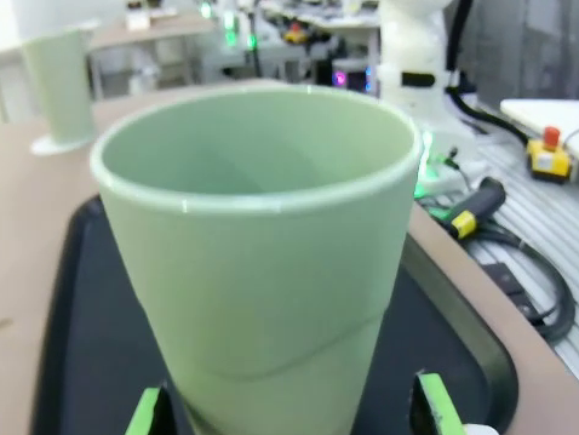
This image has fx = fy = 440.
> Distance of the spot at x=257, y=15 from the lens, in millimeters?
1866 mm.
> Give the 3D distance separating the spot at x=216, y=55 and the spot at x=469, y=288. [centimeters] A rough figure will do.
183 cm.
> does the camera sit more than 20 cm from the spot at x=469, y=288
Yes.
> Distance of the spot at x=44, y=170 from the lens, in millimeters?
492 mm.
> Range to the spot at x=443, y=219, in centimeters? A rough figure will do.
57 cm.
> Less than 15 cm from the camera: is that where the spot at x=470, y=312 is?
No.
